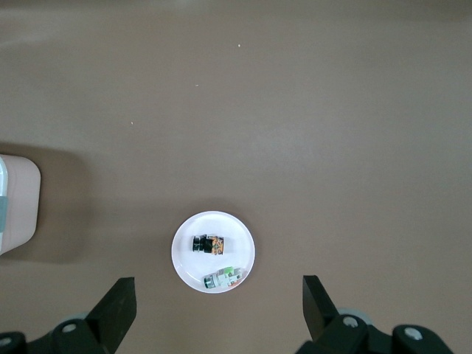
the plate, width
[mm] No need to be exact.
The real width of the plate is roughly 185 mm.
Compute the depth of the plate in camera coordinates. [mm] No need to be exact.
The plate has a depth from the camera of 645 mm.
